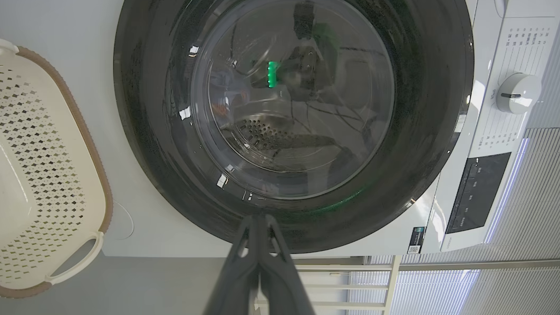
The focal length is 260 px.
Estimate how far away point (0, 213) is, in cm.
37.1
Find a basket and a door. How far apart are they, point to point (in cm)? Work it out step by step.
Basket: at (13, 166), depth ≈ 39.2 cm
Door: at (424, 124), depth ≈ 32.5 cm
Gap across the image ≈ 60.3 cm
Depth gap = 39.2 − 32.5 = 6.7 cm
Total distance = √(gap across the image² + depth gap²) = √(60.3² + 6.7²) = 60.7 cm
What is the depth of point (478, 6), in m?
0.278
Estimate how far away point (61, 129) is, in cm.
38.1
